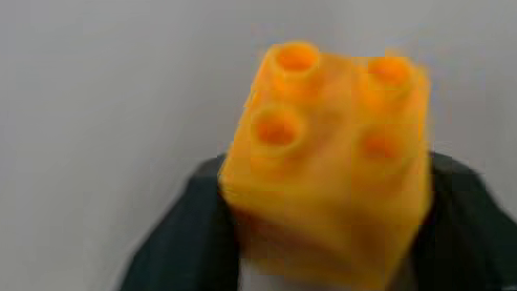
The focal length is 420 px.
- How wide do my fingers need to spread to hold the orange cube at (328, 164)? Use a full sentence.
- The estimated width of the orange cube at (328, 164) is 3.5 cm.
- How far into the scene is the orange cube at (328, 164), counting from the camera? Use a full sentence.
- The camera sees the orange cube at (328, 164) at a depth of 6.9 cm.
